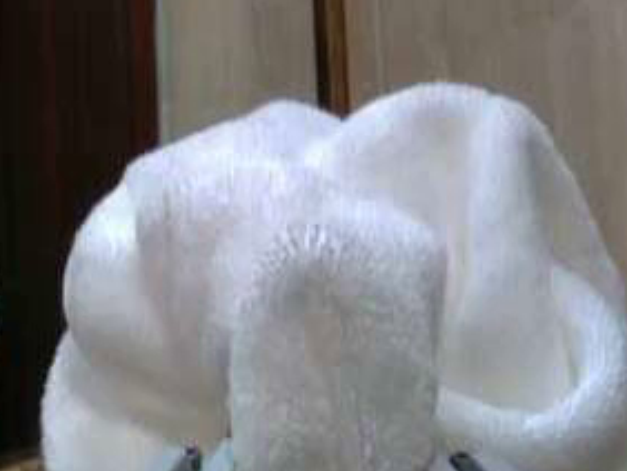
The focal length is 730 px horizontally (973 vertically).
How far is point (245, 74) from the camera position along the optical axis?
2.999 feet

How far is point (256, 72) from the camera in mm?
906

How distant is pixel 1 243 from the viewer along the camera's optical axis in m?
1.30

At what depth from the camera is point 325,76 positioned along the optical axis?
2.273 ft

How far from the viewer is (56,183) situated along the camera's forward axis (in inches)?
47.25

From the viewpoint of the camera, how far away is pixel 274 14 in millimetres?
892

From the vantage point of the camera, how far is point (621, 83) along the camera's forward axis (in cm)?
66.4

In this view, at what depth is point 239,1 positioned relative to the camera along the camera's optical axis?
36.19 inches

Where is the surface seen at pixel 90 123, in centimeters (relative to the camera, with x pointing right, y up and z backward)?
(-34.3, 12.9, -108.1)

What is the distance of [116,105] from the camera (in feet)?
3.15
